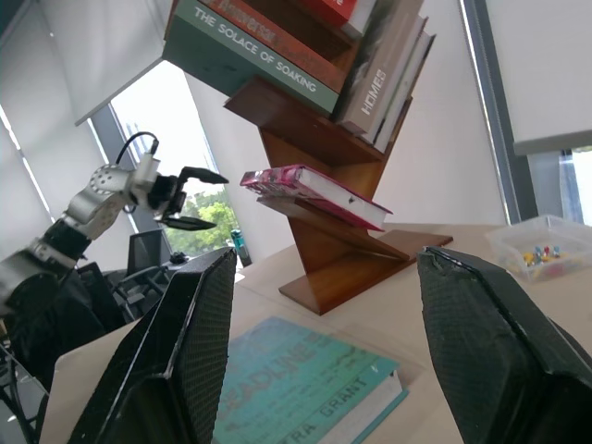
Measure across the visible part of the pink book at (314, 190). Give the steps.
Real size ≈ 19.2 cm
Endpoints: (255, 171), (386, 214)
Apparent size = √((386 - 255)² + (214 - 171)²) = 138 px
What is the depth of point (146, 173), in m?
0.510
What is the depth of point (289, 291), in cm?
64.1
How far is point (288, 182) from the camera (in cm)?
44.2
